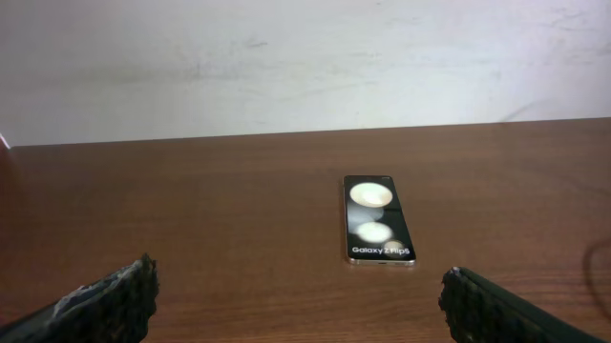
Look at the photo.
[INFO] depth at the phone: 34.5 cm
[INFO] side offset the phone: right by 8.1 cm
